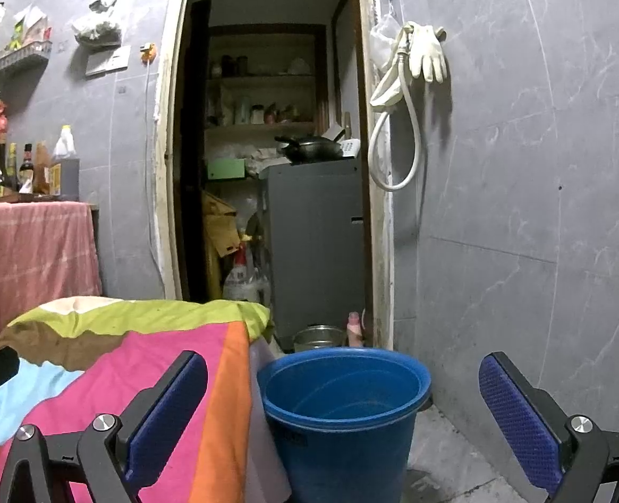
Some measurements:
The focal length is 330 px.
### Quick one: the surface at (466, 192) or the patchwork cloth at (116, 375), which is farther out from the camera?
the surface at (466, 192)

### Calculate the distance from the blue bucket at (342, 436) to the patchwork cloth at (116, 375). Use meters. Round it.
0.28 m

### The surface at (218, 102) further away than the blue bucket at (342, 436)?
yep

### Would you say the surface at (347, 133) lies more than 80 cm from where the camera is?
yep

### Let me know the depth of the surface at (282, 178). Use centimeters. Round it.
134 cm

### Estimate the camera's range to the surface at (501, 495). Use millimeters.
520 mm

